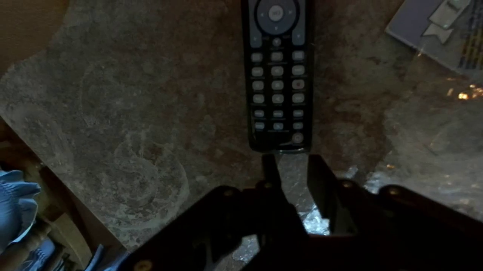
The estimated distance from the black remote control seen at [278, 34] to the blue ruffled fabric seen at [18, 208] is 551 millimetres.
